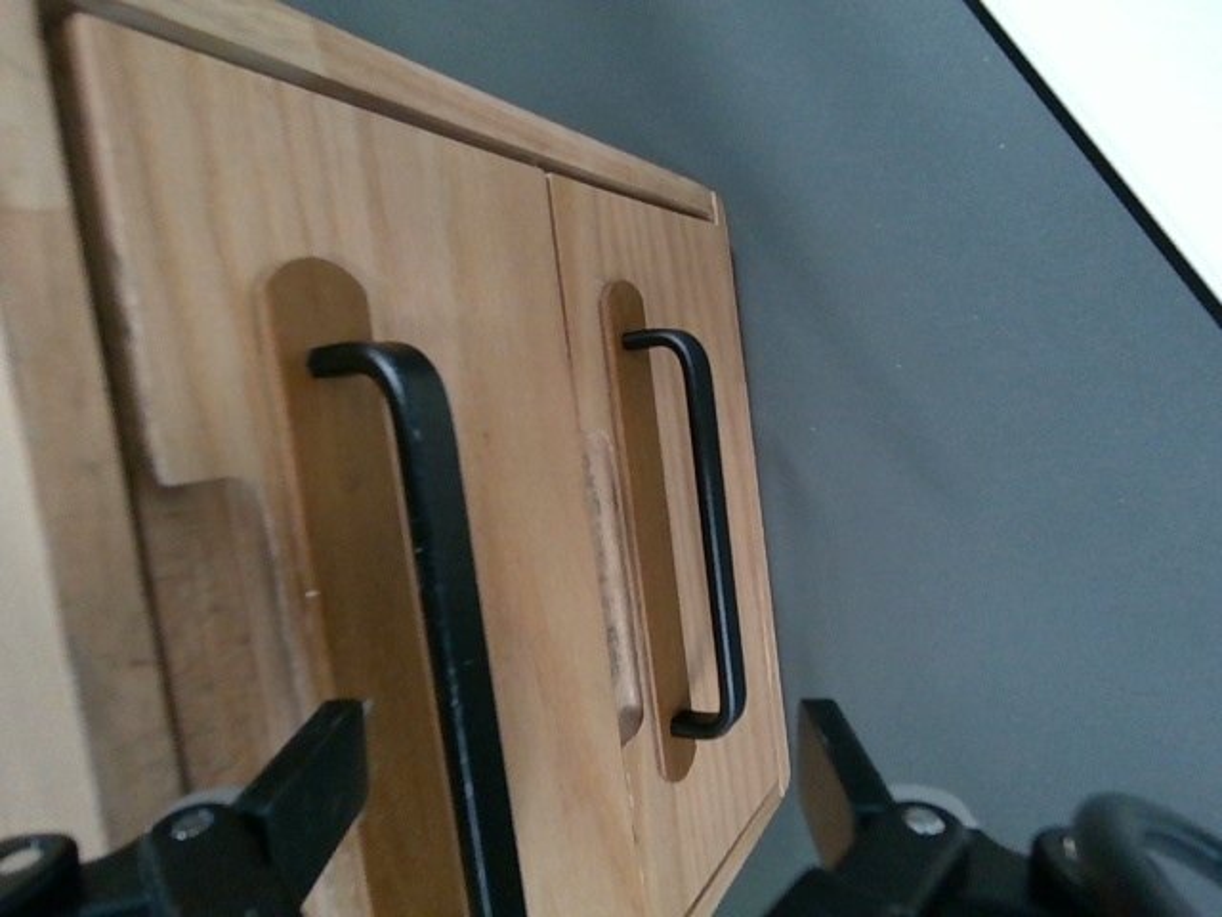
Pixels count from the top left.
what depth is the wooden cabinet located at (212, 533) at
about 0.146 m
